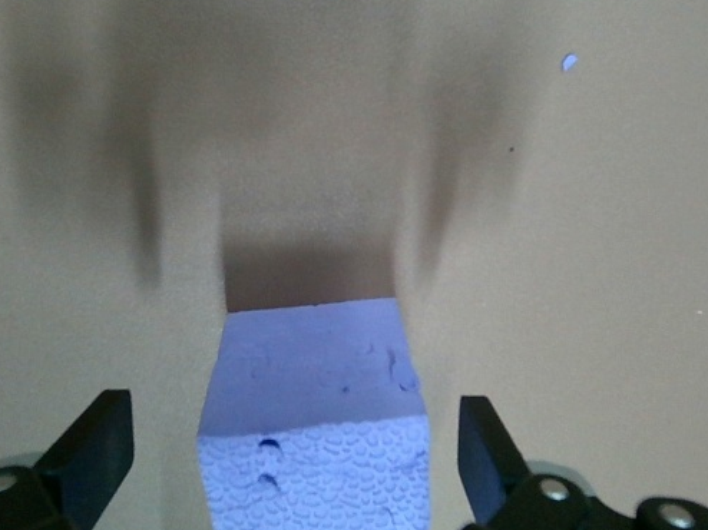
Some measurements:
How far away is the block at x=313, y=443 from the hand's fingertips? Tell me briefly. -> The block at x=313, y=443 is located 3.4 cm from the end effector's fingertips.
